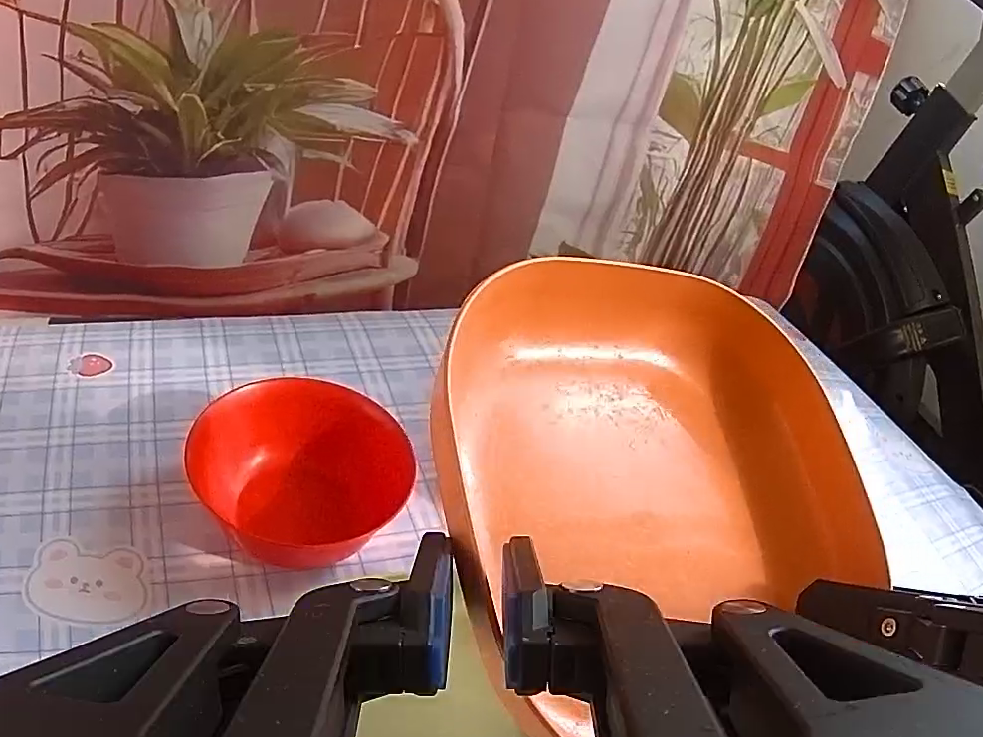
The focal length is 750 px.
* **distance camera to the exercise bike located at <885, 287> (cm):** 85
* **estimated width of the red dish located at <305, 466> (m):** 0.11
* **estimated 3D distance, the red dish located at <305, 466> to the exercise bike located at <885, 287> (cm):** 78
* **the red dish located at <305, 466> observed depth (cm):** 42
